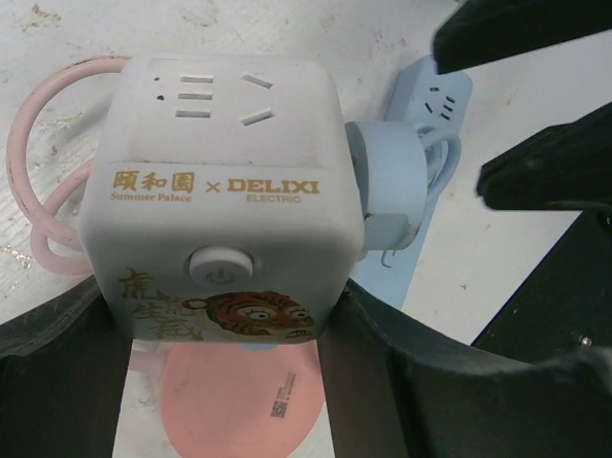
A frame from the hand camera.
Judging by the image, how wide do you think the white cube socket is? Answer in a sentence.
I'd put it at 5.3cm.
